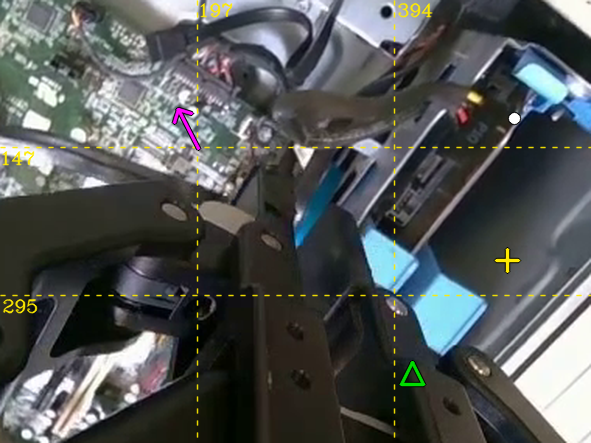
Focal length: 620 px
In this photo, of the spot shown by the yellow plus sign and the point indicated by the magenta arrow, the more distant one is the point indicated by the magenta arrow.
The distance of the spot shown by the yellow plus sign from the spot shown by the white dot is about 74 mm.
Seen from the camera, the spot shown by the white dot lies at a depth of 202 mm.
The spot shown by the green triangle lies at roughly 95 mm from the camera.
